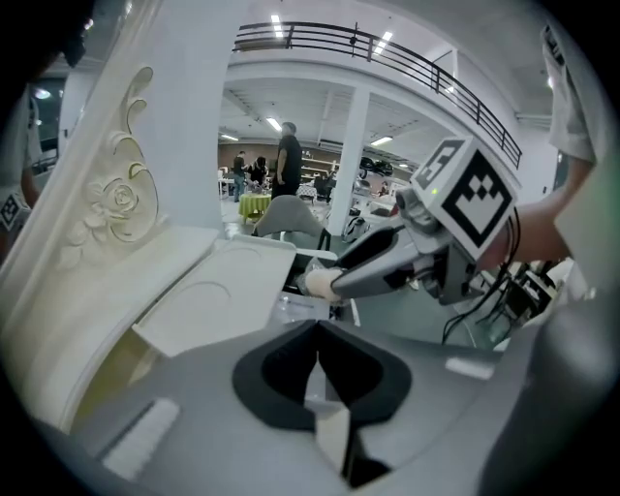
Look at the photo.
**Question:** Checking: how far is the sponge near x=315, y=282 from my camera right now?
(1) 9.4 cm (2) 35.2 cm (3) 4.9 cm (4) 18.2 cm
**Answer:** 4

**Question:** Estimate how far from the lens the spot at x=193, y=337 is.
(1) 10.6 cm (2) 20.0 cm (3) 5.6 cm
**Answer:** 1

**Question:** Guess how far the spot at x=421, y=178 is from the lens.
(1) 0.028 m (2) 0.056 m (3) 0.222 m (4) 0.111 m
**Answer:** 4

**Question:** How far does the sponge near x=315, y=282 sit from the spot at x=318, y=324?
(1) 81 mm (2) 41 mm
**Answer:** 1

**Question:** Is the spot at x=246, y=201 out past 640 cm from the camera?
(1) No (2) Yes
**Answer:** 1

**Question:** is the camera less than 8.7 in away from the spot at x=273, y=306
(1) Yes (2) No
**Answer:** 1

